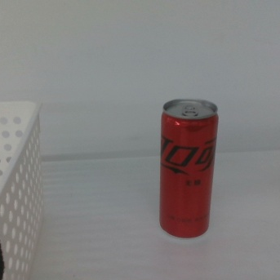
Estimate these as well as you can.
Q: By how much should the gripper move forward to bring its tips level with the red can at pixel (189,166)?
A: 22.2 centimetres or so.
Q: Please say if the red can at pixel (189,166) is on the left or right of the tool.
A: The answer is right.
